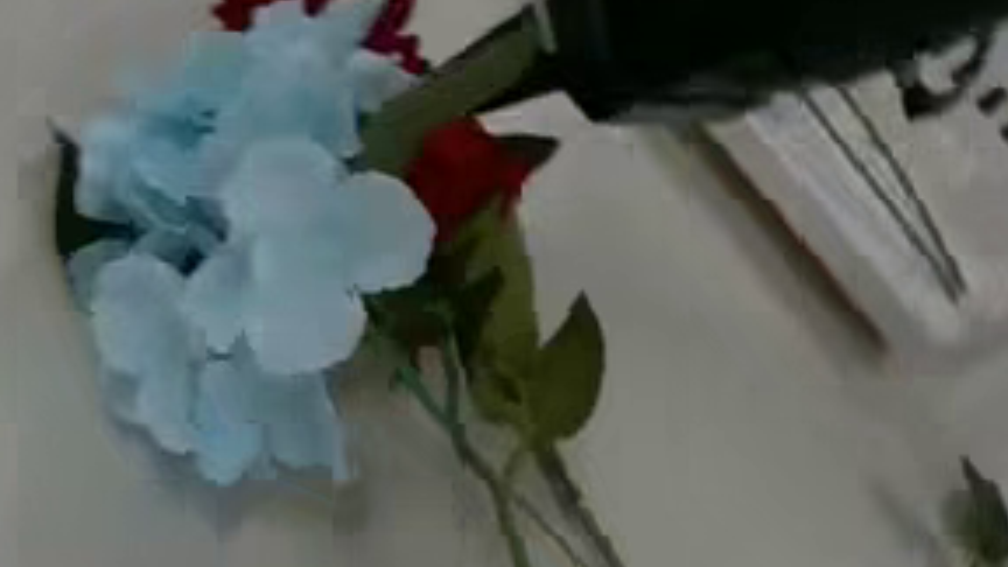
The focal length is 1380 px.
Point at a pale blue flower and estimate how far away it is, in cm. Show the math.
Pixel: (302, 250)
Edges: (259, 361), (350, 171)
Span in the image = sqrt((350 - 259)^2 + (361 - 171)^2) = 211 px
Real span ≈ 5.9 cm
Distance from the camera = focal length * real span / span in the image = 1380 * 5.9 / 211 = 38.6 cm
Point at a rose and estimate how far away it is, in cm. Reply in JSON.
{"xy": [460, 169], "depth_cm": 49.0}
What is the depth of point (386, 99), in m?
0.44
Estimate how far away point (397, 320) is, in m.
0.51
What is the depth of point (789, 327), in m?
0.72
